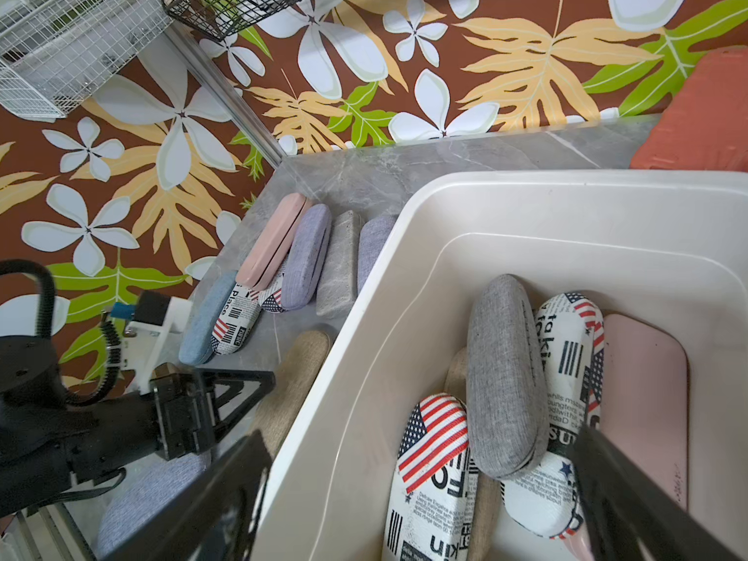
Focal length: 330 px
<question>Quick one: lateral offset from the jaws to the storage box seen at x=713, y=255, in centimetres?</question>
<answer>right by 17.9cm</answer>
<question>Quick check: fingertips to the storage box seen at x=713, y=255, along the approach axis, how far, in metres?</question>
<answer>0.116m</answer>
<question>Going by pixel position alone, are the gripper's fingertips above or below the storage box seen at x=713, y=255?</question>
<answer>below</answer>
